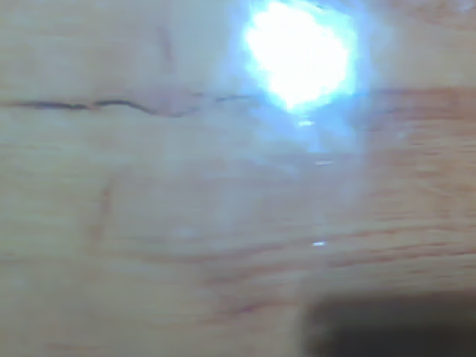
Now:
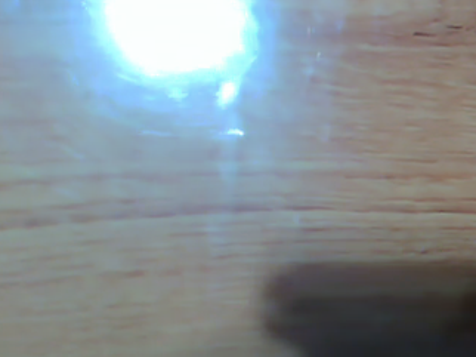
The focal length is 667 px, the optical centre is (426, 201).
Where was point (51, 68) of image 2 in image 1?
[395, 157]
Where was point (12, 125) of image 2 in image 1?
[370, 194]
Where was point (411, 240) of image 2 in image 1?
out of view
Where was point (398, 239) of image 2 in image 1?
out of view
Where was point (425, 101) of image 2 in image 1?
out of view
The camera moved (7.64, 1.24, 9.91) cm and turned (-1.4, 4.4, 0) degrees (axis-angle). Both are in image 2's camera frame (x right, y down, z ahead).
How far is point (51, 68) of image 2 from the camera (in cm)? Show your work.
Match in image 1: (395, 157)
Lens distortion: small
With the camera's turn undone = (395, 157) rotated by (1.4, -4.4, 0) degrees = (343, 140)
Parallax in x = 343 − 51 = 292 px
Pixels from centre = 343 − 426 = -83 px
Depth = (focal length × move right − pixels from centre × move ahead) ÷ parallax = (667 × 7.64 − (-83) × 9.91) ÷ 292 = (5095.88 − (-822.53)) ÷ 292 = 5918.41 ÷ 292 = 20.3 cm
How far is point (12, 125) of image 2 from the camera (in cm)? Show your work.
Match in image 1: (370, 194)
Lens distortion: small
With the camera's turn undone = (370, 194) rotated by (1.4, -4.4, 0) degrees = (318, 178)
Parallax in x = 318 − 12 = 306 px
Pixels from centre = 318 − 426 = -108 px
Depth = (focal length × move right − pixels from centre × move ahead) ÷ parallax = (667 × 7.64 − (-108) × 9.91) ÷ 306 = (5095.88 − (-1070.28)) ÷ 306 = 6166.16 ÷ 306 = 20.2 cm
